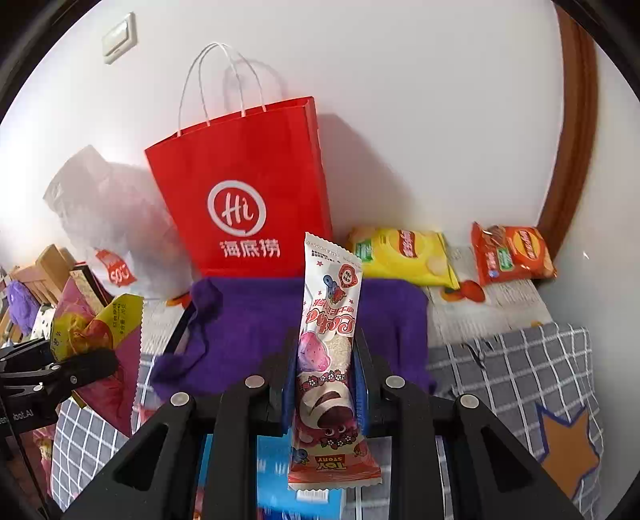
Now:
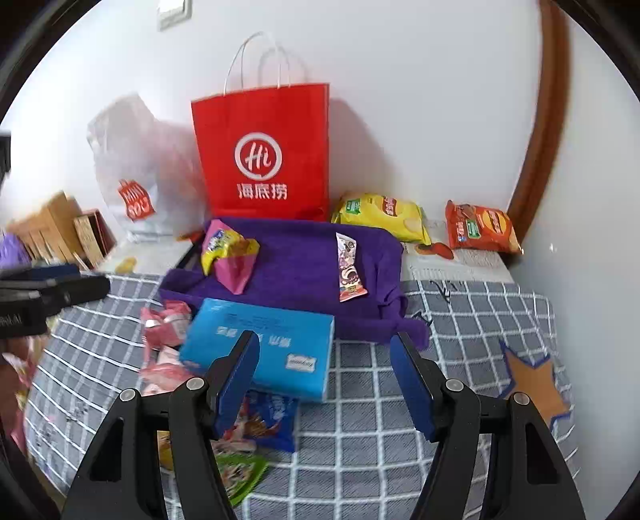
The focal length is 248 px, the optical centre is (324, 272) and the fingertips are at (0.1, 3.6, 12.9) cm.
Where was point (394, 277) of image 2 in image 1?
[420, 351]
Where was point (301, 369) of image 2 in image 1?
[313, 502]
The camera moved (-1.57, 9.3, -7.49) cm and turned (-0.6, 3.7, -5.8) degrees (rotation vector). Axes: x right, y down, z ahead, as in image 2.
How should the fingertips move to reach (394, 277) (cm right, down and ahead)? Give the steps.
Match in image 1: (420, 351)
Lens distortion: too large to triangulate
Depth ≈ 33.0 cm
Right of the camera ≈ 9.7 cm
Down from the camera ≈ 0.8 cm
Offset = (right, down, depth) - fingertips = (9.7, 0.8, 33.0) - (0.1, 3.6, 12.9) = (9.6, -2.8, 20.1) cm
If I closed now, would that point be between the fingertips? no
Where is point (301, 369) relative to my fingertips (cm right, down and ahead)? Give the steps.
Match in image 1: (313, 502)
Lens distortion: too large to triangulate
Depth ≈ 21.2 cm
Right of the camera ≈ -2.1 cm
Down from the camera ≈ 8.8 cm
Offset = (right, down, depth) - fingertips = (-2.1, 8.8, 21.2) - (0.1, 3.6, 12.9) = (-2.2, 5.2, 8.3) cm
If I closed now, would that point be between the fingertips? no
